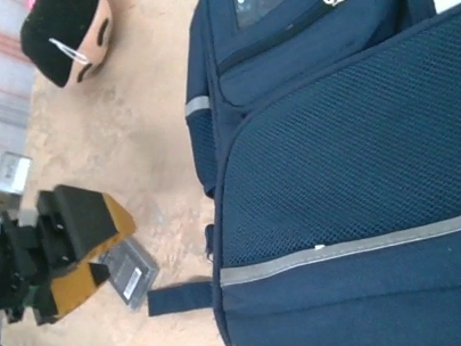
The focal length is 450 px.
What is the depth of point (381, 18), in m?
0.219
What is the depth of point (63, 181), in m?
0.588
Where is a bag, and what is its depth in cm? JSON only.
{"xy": [384, 139], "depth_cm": 18.5}
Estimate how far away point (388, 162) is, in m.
0.181
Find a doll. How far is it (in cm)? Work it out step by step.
Location: (67, 25)
Edges: (27, 16), (111, 29)
Apparent span = √((111 - 27)² + (29 - 16)²) = 85 px
Real span ≈ 8.9 cm
Depth = focal length · real span / apparent span = 450 · 8.9 / 85 = 47.1 cm
